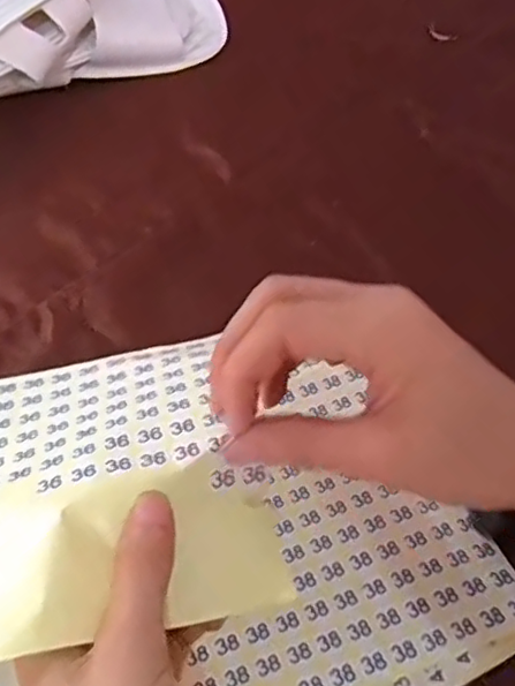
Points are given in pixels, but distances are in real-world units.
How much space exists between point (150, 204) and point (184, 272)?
84mm

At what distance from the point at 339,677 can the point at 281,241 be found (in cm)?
28.6

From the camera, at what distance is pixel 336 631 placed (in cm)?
32.0

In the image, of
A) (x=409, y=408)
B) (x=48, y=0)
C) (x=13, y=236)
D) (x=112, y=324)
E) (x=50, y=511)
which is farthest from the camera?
(x=48, y=0)

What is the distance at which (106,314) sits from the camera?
465mm

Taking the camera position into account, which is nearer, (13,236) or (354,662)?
(354,662)

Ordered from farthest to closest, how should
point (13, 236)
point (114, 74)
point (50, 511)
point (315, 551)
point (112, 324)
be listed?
point (114, 74) → point (13, 236) → point (112, 324) → point (315, 551) → point (50, 511)

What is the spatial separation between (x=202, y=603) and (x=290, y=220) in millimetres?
307

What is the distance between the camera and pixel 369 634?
1.043 ft

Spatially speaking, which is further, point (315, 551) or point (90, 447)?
point (315, 551)

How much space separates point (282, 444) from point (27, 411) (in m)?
0.144

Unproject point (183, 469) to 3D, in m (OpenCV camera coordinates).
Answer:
(-0.030, 0.050, 0.284)

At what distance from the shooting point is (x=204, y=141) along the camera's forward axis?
0.585 meters

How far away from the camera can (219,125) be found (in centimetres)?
60.1

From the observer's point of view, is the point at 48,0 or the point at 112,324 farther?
the point at 48,0

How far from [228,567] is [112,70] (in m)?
0.536

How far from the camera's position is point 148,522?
263mm

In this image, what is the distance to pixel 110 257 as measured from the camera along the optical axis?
1.661 ft

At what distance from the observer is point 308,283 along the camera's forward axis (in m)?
0.261

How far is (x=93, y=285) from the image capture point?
19.01 inches

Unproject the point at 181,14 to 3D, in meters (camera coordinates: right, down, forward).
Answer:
(-0.075, -0.325, 0.669)

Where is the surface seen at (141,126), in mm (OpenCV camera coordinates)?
(-104, -194, 610)

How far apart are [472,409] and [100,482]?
0.468ft
